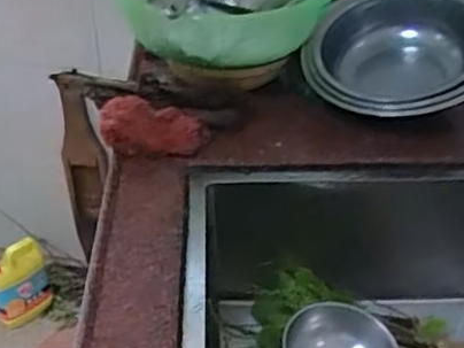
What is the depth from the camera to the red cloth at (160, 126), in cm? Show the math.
Edges: (99, 128), (207, 129)
Physical size across the view ≈ 13.8 cm
Apparent size = √((207 - 99)² + (129 - 128)²) = 108 px
Focal length ≈ 660 px
Distance = focal length · physical size / apparent size = 660 · 13.8 / 108 = 84.3 cm
